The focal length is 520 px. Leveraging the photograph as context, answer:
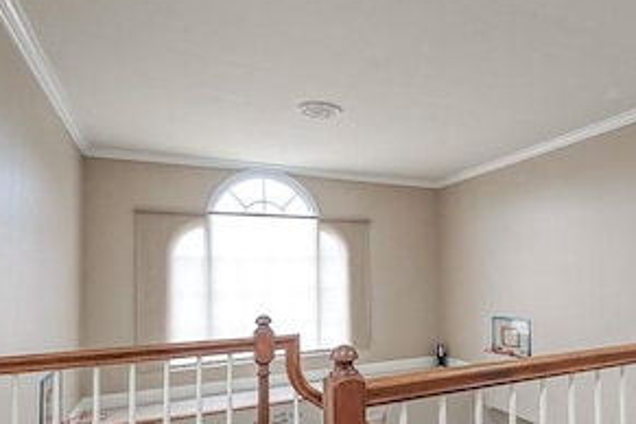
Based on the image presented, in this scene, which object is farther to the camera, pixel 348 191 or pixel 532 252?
pixel 348 191

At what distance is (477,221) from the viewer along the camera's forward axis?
5184mm

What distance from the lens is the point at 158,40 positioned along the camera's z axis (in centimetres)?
284

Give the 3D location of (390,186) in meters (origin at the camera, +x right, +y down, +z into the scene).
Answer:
(0.86, -0.26, 5.81)

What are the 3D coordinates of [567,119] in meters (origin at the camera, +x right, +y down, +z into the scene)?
(1.86, -0.69, 3.63)

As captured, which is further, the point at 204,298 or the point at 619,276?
the point at 204,298

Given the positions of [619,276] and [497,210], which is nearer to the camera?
[619,276]

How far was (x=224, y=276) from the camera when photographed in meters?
5.20

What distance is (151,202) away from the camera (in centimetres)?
509

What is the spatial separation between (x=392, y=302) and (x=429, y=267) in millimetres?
616

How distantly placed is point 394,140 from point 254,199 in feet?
5.48

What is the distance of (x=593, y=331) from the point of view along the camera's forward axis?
3639 millimetres

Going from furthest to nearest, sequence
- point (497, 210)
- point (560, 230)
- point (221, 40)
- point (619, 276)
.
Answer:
point (497, 210), point (560, 230), point (619, 276), point (221, 40)

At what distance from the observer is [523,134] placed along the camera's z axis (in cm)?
404

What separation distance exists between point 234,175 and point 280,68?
2.37m

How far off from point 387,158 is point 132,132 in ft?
6.90

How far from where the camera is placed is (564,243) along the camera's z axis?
4.00 m

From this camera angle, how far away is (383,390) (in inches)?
45.5

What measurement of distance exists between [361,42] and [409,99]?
2.76ft

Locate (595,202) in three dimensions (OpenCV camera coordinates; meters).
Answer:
(2.17, -0.08, 3.71)

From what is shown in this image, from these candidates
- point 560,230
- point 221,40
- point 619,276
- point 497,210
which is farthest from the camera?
point 497,210

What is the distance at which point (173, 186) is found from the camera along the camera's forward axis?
516cm

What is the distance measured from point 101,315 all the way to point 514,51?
397cm
